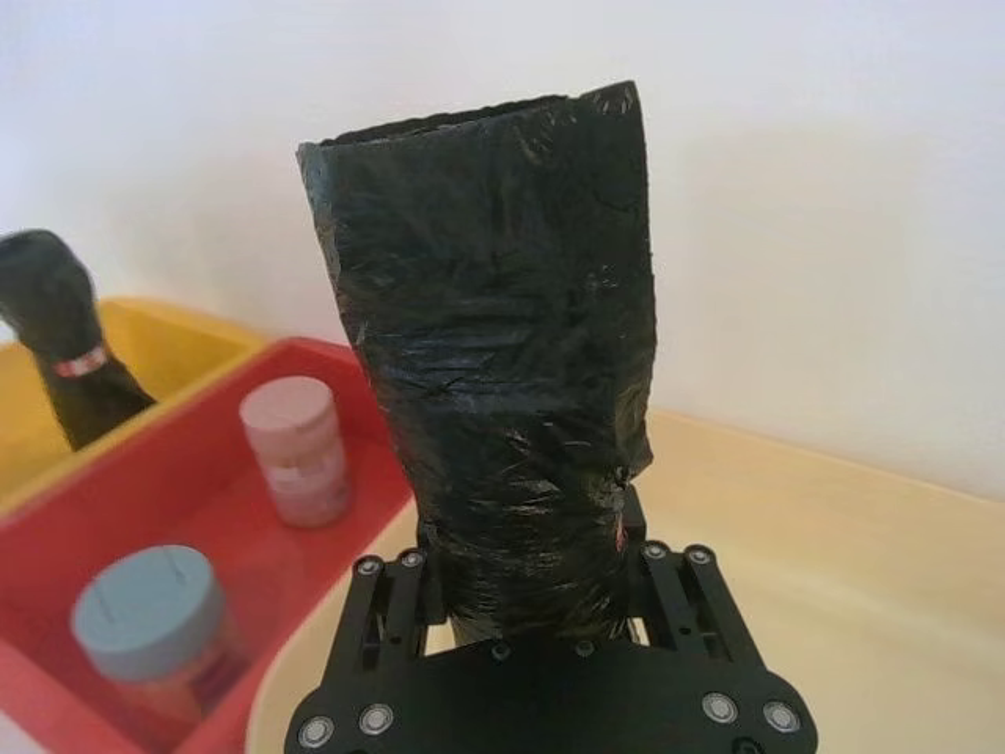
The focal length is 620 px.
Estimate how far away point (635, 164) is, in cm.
8.9
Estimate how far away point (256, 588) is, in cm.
33.7
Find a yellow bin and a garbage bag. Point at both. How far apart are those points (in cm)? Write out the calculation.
Yellow bin: at (176, 349), depth ~ 46.9 cm
Garbage bag: at (482, 234), depth ~ 8.6 cm
Offset across the image ~ 24.8 cm
Depth offset = 46.9 - 8.6 = 38.3 cm
Distance = sqrt(offset across the image**2 + depth offset**2) = sqrt(24.8**2 + 38.3**2) = 45.6 cm
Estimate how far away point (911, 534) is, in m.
0.30
